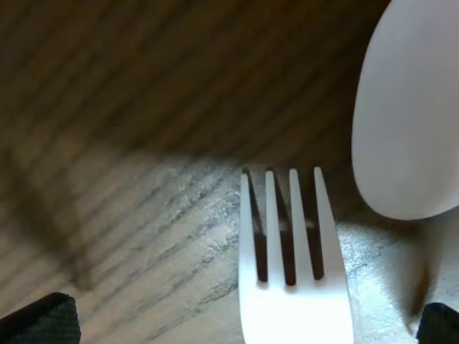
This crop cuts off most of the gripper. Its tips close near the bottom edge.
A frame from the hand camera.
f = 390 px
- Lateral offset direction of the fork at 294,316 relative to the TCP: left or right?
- Right
